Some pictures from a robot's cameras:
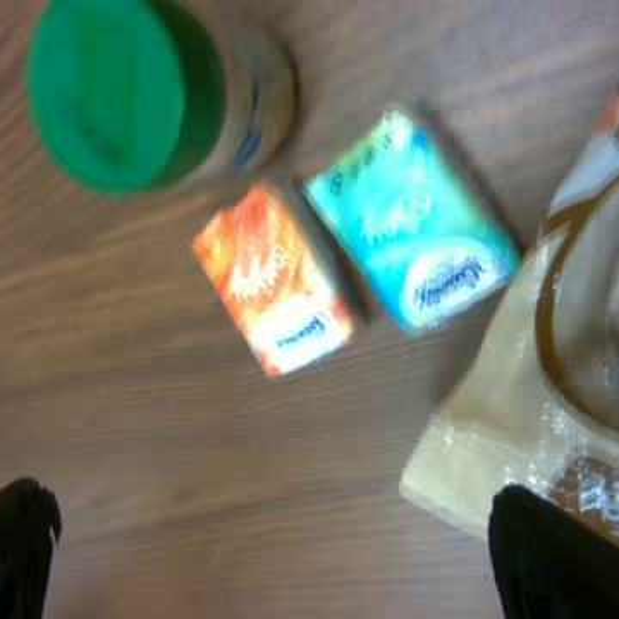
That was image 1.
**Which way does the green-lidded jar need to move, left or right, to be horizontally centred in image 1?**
right

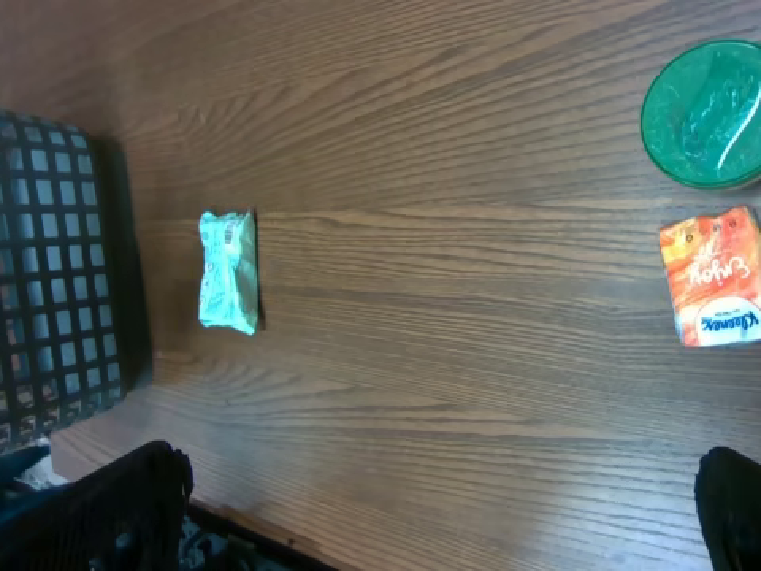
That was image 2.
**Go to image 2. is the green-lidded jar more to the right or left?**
right

